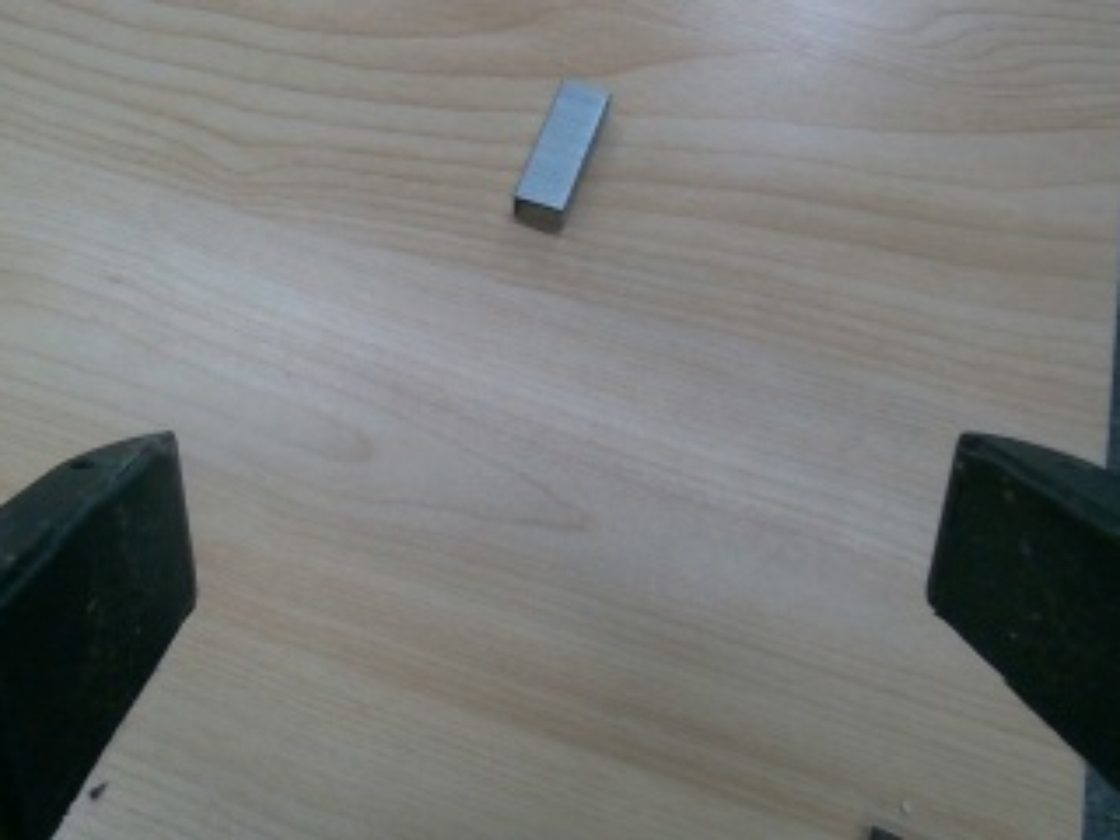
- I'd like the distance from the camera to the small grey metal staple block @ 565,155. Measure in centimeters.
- roughly 17.7 centimeters
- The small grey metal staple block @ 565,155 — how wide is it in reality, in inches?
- roughly 0.5 inches
